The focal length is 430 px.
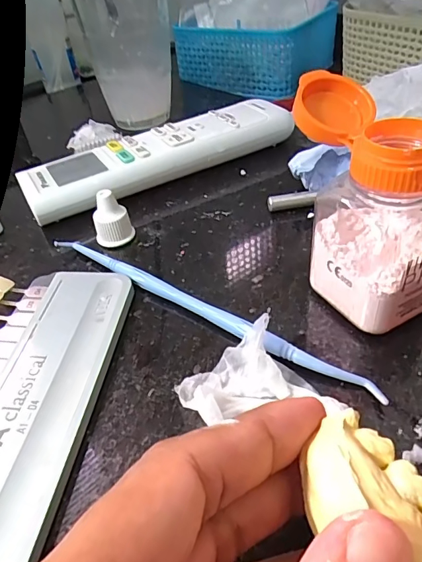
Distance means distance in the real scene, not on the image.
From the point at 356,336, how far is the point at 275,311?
0.033 metres

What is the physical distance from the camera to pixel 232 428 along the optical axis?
93 mm

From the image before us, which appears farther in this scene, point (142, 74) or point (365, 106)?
point (142, 74)

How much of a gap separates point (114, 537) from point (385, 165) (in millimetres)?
120

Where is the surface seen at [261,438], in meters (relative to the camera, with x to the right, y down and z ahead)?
(0.011, 0.034, 0.095)

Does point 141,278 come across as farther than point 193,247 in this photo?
No

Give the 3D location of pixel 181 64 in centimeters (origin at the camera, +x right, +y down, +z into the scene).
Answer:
(-3.0, -22.1, 44.2)

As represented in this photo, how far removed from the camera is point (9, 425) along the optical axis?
0.143 metres

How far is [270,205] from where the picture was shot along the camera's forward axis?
23.4 centimetres

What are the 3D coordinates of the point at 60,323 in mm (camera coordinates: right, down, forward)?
(-61, 17, 177)

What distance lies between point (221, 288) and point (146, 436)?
0.246 ft

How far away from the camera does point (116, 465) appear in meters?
0.136

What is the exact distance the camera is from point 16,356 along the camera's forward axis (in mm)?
167

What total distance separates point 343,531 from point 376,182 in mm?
99

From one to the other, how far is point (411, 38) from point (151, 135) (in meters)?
0.179

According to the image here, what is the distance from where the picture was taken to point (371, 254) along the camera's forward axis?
0.163 metres

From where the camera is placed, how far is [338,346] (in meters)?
0.164

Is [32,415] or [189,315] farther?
[189,315]

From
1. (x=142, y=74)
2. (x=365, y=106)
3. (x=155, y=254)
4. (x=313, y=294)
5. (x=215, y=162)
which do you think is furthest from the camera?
(x=142, y=74)

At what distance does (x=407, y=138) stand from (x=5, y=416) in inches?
6.46

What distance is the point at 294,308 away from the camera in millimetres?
181

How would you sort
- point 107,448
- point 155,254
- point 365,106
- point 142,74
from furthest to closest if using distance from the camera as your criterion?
point 142,74
point 155,254
point 365,106
point 107,448

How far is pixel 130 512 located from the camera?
7.3 centimetres
